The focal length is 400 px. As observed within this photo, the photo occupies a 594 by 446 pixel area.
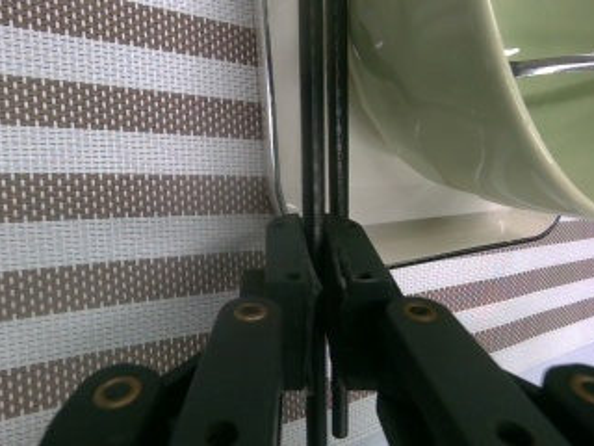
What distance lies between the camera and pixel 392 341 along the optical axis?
6.9 centimetres

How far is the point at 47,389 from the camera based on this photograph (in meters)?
0.093

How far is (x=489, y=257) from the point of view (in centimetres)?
18.9

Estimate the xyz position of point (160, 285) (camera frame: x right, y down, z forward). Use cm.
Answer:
(-3.7, 1.7, 10.8)

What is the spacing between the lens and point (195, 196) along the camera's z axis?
113mm

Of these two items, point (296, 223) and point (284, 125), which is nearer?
point (296, 223)

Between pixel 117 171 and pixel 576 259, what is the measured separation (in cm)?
24.2

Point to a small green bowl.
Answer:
(474, 121)

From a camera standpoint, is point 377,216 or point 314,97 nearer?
point 314,97

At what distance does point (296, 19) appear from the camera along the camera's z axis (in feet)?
0.417

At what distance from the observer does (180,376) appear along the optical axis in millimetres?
65

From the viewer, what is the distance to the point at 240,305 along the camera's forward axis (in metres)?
0.072

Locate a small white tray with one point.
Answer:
(455,235)

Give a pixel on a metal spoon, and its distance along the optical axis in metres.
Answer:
(583, 62), 0.138 metres

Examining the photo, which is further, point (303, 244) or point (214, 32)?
point (214, 32)

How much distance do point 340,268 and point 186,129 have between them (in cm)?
6.0

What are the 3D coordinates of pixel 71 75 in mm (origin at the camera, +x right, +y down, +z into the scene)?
(-56, -36, 95)

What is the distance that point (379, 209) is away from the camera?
0.484ft

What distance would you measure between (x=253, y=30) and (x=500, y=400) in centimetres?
11.4

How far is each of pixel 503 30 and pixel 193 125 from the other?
0.409ft
